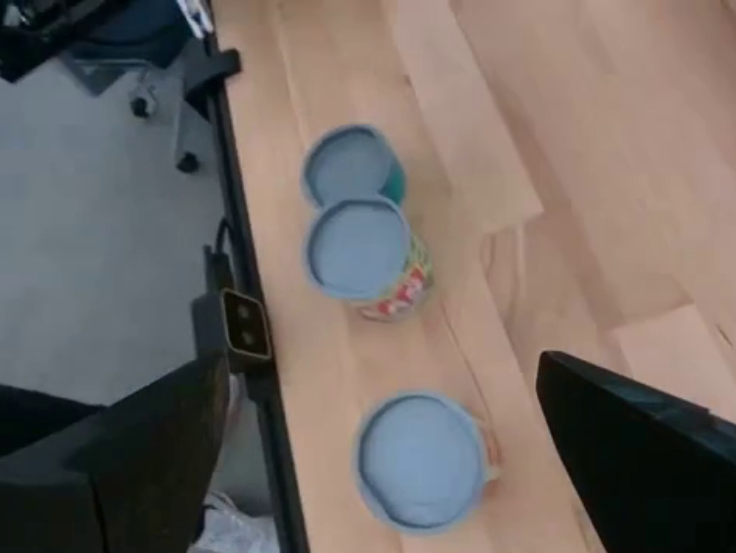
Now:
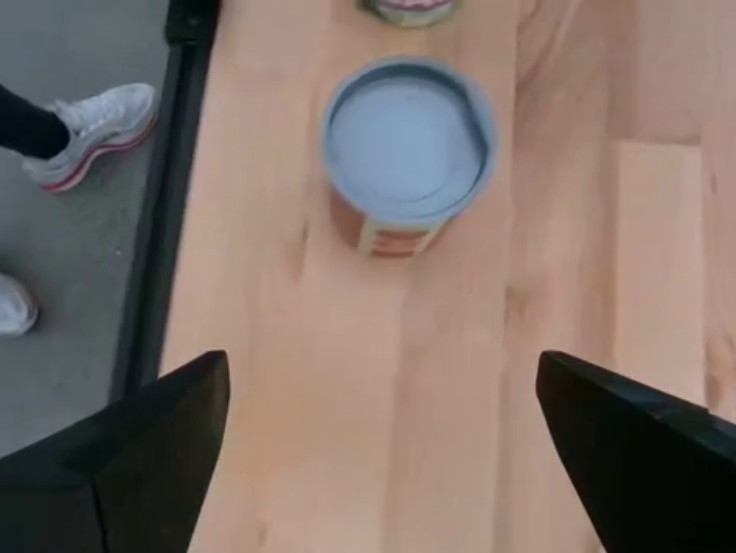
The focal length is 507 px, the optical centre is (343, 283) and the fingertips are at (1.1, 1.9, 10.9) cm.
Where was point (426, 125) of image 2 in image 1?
[430, 433]
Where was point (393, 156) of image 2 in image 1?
[417, 466]
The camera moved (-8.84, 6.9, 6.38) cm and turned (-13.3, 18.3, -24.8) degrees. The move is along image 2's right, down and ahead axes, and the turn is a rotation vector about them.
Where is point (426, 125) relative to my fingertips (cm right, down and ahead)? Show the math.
Match in image 1: (430, 433)
Lens distortion: small
Without the rotation = (430, 433) rotated by (13.3, -18.3, 24.8) degrees = (226, 302)
Parallax in x = 226 - 426 = -200 px
Pixels from centre = 226 - 343 = -117 px
Depth = (focal length * move right - pixels from centre * move ahead) / parallax = (507 * (-8.84) - (-117) * 6.38) / (-200) = (-4481.88 - (-746.46)) / (-200) = -3735.42 / (-200) = 18.7 cm
Right of the camera = (x - centre x) * depth / focal length = (426 - 343) * 18.7 / 507 = 3.1 cm
Down from the camera = (y - centre y) * depth / focal length = (125 - 283) * 18.7 / 507 = -5.8 cm
Offset = (right, down, depth) - fingertips = (3.1, -5.8, 18.7) - (1.1, 1.9, 10.9) = (2.0, -7.7, 7.8) cm
Between the fingers? no
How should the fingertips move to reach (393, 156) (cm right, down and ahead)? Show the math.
Match in image 1: (417, 466)
Lens distortion: small
Without the rotation = (417, 466) rotated by (13.3, -18.3, 24.8) degrees = (201, 326)
Parallax in x = 201 - 393 = -192 px
Pixels from centre = 201 - 343 = -142 px
Depth = (focal length * move right - pixels from centre * move ahead) / parallax = (507 * (-8.84) - (-142) * 6.38) / (-192) = (-4481.88 - (-905.96)) / (-192) = -3575.92 / (-192) = 18.6 cm
Right of the camera = (x - centre x) * depth / focal length = (393 - 343) * 18.6 / 507 = 1.8 cm
Down from the camera = (y - centre y) * depth / focal length = (156 - 283) * 18.6 / 507 = -4.7 cm
Offset = (right, down, depth) - fingertips = (1.8, -4.7, 18.6) - (1.1, 1.9, 10.9) = (0.7, -6.6, 7.7) cm
Between the fingers? no
